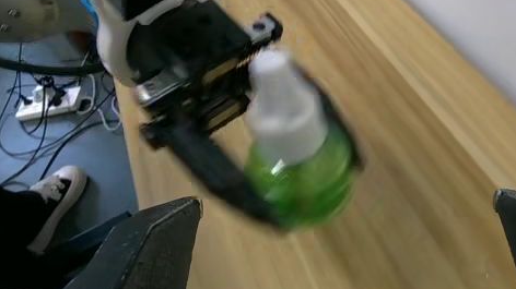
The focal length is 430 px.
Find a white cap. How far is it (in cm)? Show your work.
Pixel: (285, 120)
Edges: (259, 54), (305, 159)
Apparent size = sqrt((305 - 259)**2 + (159 - 54)**2) = 115 px
True size ~ 4.5 cm
Depth = focal length * true size / apparent size = 430 * 4.5 / 115 = 16.8 cm
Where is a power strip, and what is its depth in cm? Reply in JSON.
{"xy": [69, 105], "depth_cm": 130.3}
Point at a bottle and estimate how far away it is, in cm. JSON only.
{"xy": [300, 159], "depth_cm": 17.3}
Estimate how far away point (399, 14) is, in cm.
45.4
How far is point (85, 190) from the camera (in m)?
1.161
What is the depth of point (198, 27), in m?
0.183
